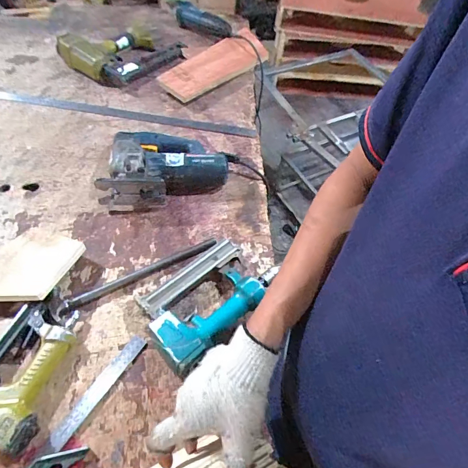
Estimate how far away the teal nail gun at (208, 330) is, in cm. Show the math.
Edges: (172, 370), (278, 266)
Real size ≈ 25.6 cm
Apparent size = √((278 − 172)² + (370 − 266)²) = 148 px
Focal length ≈ 360 px
Distance = focal length × real size ÷ apparent size = 360 × 25.6 ÷ 148 = 62.3 cm
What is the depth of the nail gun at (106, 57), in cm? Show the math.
Edges: (59, 55), (185, 45)
Real size ≈ 37.3 cm
Apparent size = √((185 − 59)² + (55 − 45)²) = 126 px
Distance = focal length × real size ÷ apparent size = 360 × 37.3 ÷ 126 = 106.6 cm
